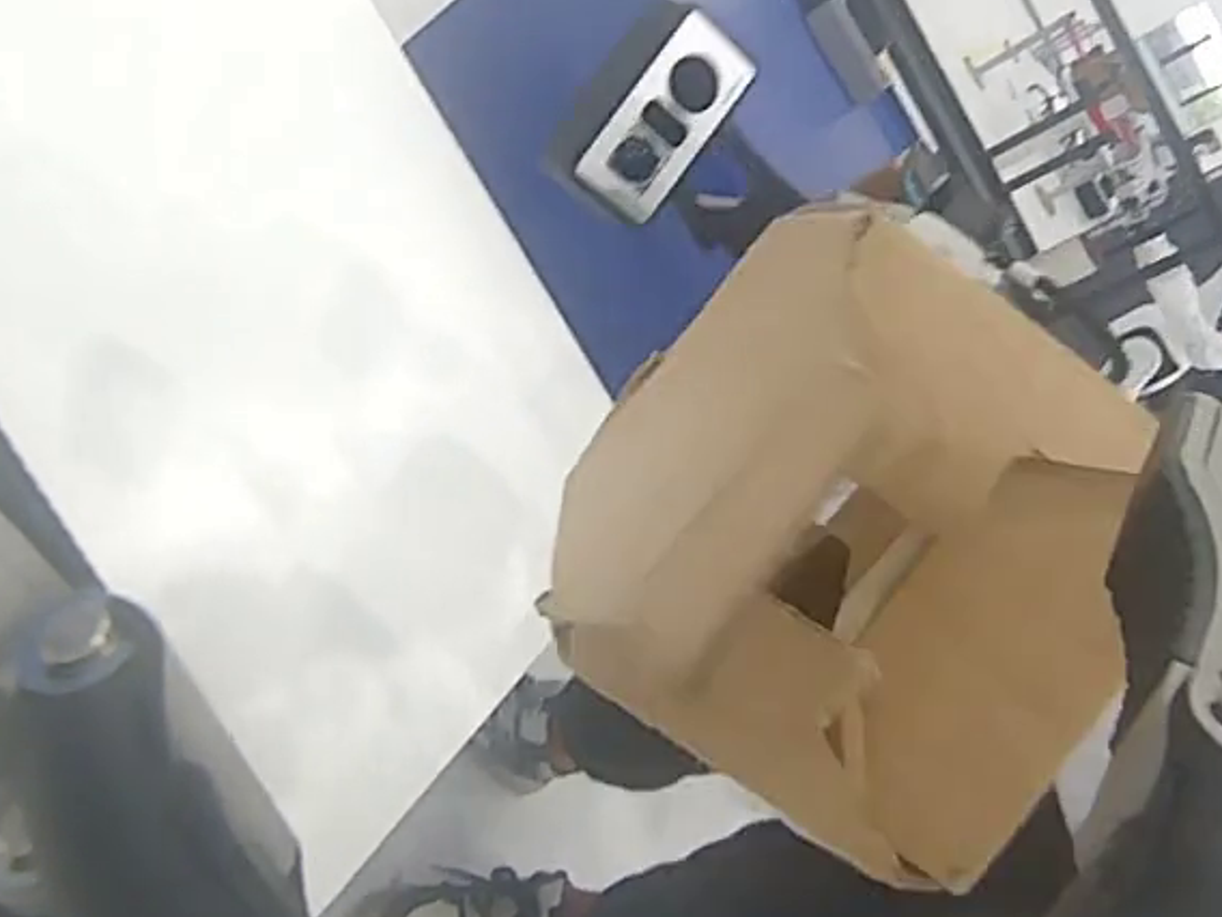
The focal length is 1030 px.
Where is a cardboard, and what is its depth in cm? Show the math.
Location: (936, 500)
Edge pixels: (709, 765), (1031, 323)
Span in the image = sqrt((1031 - 709)^2 + (765 - 323)^2) = 547 px
Real span ≈ 8.3 cm
Depth = focal length * real span / span in the image = 1030 * 8.3 / 547 = 15.6 cm
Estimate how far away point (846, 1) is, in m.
1.179
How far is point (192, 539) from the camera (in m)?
0.425
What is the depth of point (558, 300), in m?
0.795
